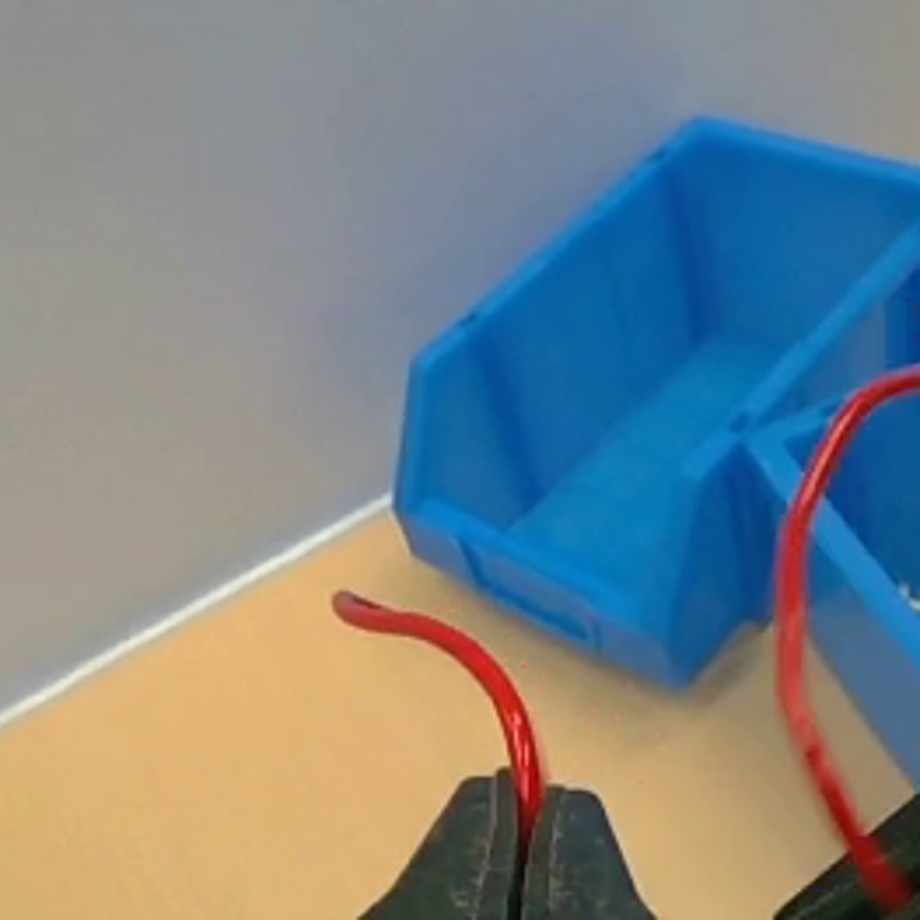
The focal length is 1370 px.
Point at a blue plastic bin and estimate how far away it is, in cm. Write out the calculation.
Location: (760, 271)
Edges: (511, 607), (815, 145)
Apparent size = √((815 − 511)² + (607 − 145)²) = 553 px
Real size ≈ 24.7 cm
Distance from the camera = focal length × real size / apparent size = 1370 × 24.7 / 553 = 61.2 cm
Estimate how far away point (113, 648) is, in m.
0.649
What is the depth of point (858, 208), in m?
0.603
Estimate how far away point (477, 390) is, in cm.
58.6
